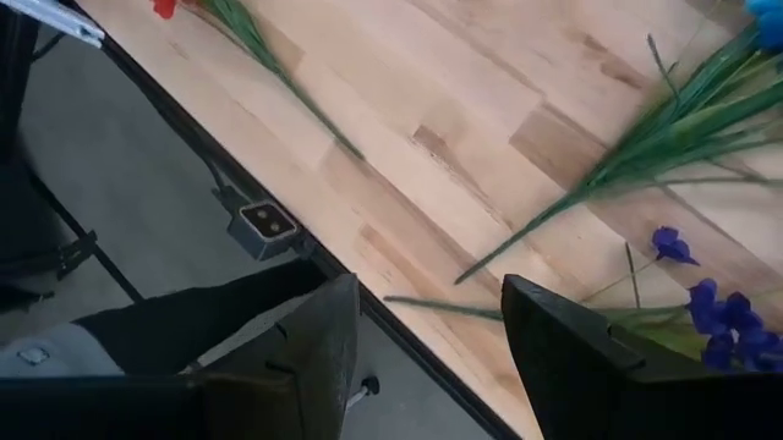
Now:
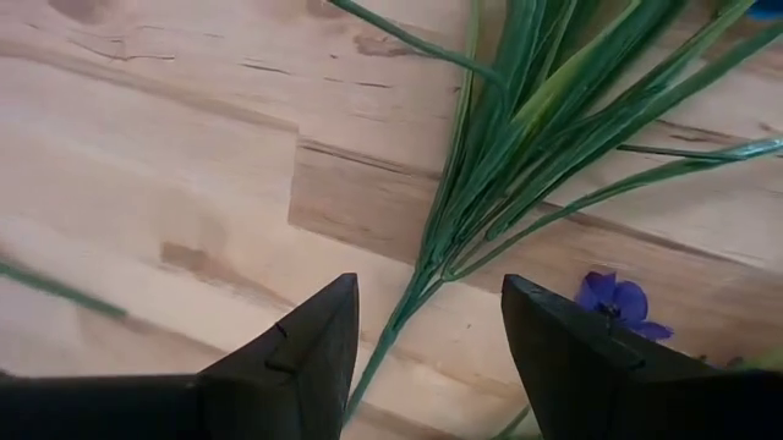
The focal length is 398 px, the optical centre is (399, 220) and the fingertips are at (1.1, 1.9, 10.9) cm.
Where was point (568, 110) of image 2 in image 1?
[702, 131]
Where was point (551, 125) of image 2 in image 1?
[688, 136]
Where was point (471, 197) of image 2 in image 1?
[621, 161]
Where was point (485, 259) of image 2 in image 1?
[605, 199]
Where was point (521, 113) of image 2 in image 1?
[678, 123]
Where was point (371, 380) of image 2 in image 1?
[499, 255]
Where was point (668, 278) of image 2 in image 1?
[706, 246]
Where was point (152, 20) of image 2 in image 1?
[498, 12]
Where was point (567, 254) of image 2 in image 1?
[654, 212]
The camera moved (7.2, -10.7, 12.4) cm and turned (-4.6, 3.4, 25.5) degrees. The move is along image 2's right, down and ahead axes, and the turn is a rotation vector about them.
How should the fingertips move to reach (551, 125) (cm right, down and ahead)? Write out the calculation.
Same point in image 1: (688, 136)
Lens distortion: small
With the camera's turn undone = (688, 136) rotated by (4.6, -3.4, -25.5) degrees = (593, -5)
Parallax in y = -5 - 125 = -130 px
Pixels from centre = -5 - 220 = -225 px
Depth = (focal length × move down - pixels from centre × move ahead) / parallax = (398 × (-10.7) - (-225) × 12.4) / (-130) = (-4258.6 - (-2790)) / (-130) = -1468.6 / (-130) = 11.3 cm
Right of the camera = (x - centre x) × depth / focal length = (551 - 399) × 11.3 / 398 = 4.3 cm
Down from the camera = (y - centre y) × depth / focal length = (125 - 220) × 11.3 / 398 = -2.7 cm
From the fingertips = (right, down, depth) - fingertips = (4.3, -2.7, 11.3) - (1.1, 1.9, 10.9) = (3.2, -4.6, 0.4) cm
Would the fingertips close on that exact spot? no
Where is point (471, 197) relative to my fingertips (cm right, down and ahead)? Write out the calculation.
Same point in image 1: (621, 161)
Lens distortion: small
With the camera's turn undone = (621, 161) rotated by (4.6, -3.4, -25.5) degrees = (543, 46)
Parallax in y = 46 - 197 = -151 px
Pixels from centre = 46 - 220 = -174 px
Depth = (focal length × move down - pixels from centre × move ahead) / parallax = (398 × (-10.7) - (-174) × 12.4) / (-151) = (-4258.6 - (-2157.6)) / (-151) = -2101 / (-151) = 13.9 cm
Right of the camera = (x - centre x) × depth / focal length = (471 - 399) × 13.9 / 398 = 2.5 cm
Down from the camera = (y - centre y) × depth / focal length = (197 - 220) × 13.9 / 398 = -0.8 cm
From the fingertips = (right, down, depth) - fingertips = (2.5, -0.8, 13.9) - (1.1, 1.9, 10.9) = (1.4, -2.7, 3.0) cm
Would the fingertips close on that exact spot? no
